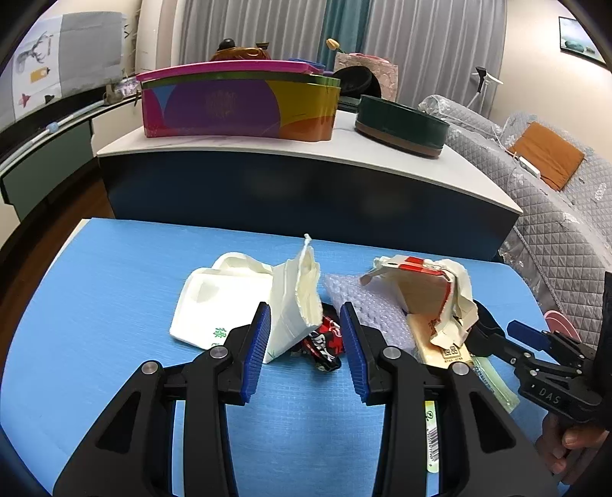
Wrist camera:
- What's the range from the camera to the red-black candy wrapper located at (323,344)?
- Around 15.8 centimeters.
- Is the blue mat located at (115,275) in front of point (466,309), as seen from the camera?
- Nope.
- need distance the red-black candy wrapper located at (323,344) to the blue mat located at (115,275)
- About 22.3 centimeters, straight-line.
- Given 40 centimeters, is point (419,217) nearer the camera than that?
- Yep.
